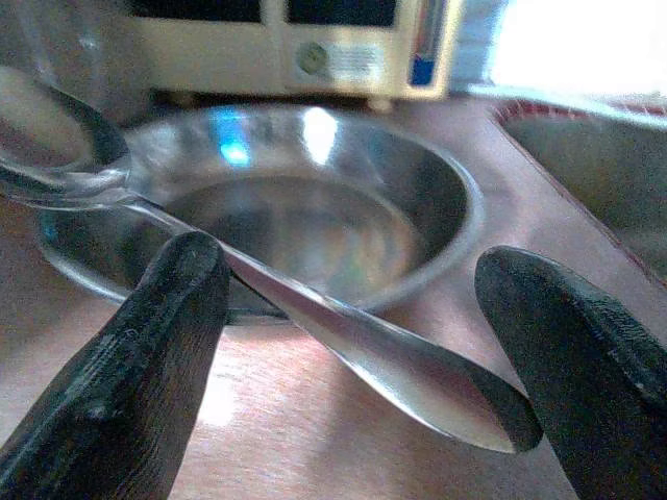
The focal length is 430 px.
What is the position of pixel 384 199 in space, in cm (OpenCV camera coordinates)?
(2.4, -2.6, 20.7)

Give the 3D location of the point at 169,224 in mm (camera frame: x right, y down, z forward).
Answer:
(-50, -8, 126)

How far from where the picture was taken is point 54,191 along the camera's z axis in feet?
0.405

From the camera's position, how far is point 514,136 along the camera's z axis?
0.401 meters

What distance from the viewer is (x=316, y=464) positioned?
0.106m

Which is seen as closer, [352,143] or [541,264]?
[541,264]

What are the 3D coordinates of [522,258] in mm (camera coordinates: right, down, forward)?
(41, 1, 92)

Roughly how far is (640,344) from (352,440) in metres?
0.073

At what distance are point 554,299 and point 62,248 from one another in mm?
141

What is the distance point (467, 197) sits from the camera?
17.1cm

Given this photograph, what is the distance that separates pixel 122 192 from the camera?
0.130 m

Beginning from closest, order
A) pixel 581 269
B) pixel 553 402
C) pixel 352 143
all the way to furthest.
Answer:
1. pixel 553 402
2. pixel 581 269
3. pixel 352 143

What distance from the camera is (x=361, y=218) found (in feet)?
0.636

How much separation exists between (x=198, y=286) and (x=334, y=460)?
0.060 meters

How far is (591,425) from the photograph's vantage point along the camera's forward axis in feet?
0.215

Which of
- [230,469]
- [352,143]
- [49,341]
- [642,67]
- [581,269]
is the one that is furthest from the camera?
[642,67]

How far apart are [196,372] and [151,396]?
0.017 meters

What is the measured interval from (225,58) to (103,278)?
0.671 feet

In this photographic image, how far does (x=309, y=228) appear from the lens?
7.33 inches

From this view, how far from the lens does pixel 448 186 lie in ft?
0.608

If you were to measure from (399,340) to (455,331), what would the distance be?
2.58 inches

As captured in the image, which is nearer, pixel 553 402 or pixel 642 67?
pixel 553 402

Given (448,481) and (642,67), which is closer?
(448,481)
